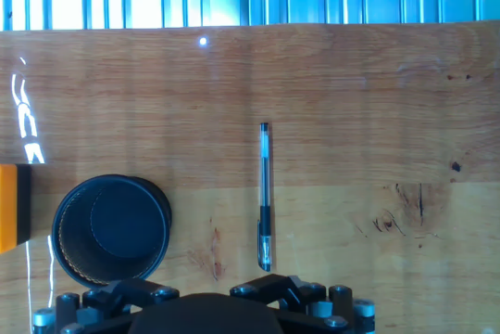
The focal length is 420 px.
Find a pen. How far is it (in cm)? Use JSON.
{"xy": [263, 225], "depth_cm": 40.9}
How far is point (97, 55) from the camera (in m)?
0.409
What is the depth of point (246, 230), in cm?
41.0
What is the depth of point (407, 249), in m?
0.414
